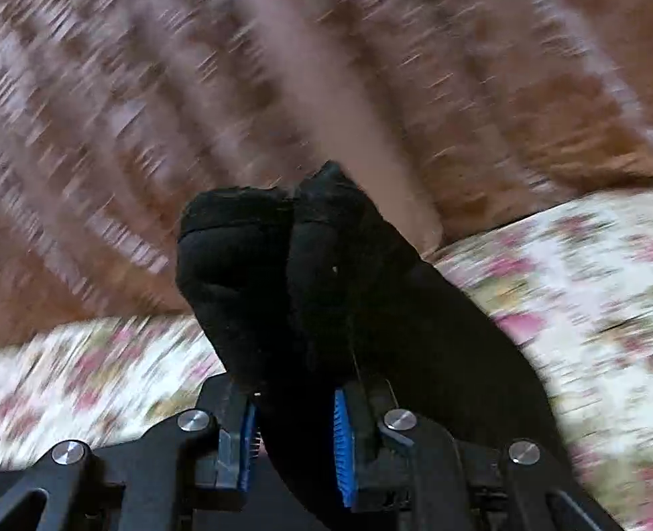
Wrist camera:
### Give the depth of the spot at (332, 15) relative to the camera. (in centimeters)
~45.3 centimeters

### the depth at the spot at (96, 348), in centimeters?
~69.9 centimeters

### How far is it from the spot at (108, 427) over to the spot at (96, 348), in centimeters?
~29.2 centimeters

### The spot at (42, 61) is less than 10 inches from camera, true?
no

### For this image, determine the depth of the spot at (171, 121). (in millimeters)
~558 millimeters

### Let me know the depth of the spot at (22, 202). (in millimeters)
~629 millimeters

